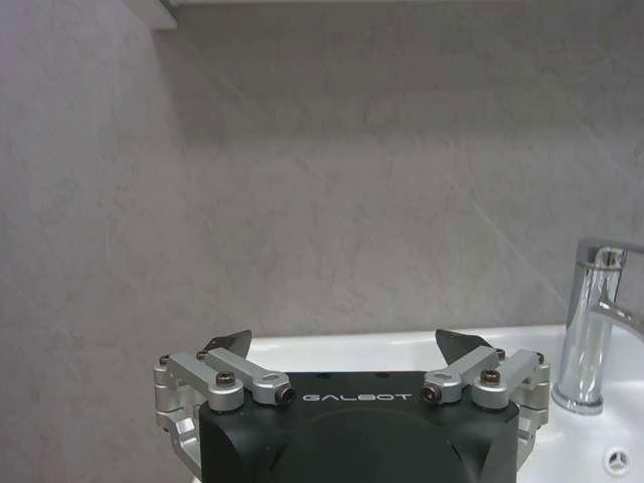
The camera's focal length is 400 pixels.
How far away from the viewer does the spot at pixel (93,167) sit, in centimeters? Roughly 46.3 centimeters from the viewpoint.
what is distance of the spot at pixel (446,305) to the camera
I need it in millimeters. Maybe 504 millimeters.
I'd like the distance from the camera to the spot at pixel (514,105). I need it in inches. 18.2 inches from the camera.
